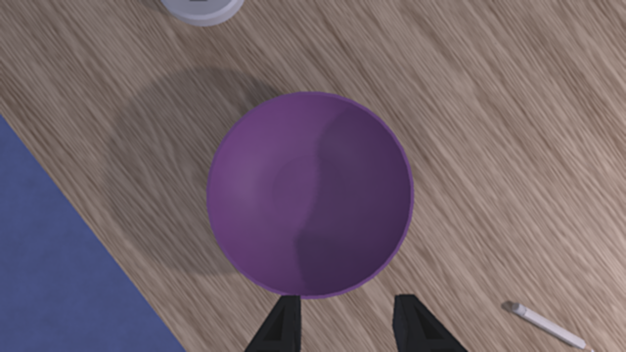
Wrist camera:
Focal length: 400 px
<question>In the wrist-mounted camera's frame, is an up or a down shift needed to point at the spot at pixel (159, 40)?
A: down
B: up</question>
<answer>B</answer>
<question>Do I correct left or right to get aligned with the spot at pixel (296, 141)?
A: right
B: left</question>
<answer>B</answer>
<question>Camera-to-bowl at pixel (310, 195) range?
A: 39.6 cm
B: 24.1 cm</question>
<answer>A</answer>
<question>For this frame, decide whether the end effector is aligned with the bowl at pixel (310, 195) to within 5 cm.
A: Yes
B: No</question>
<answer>B</answer>
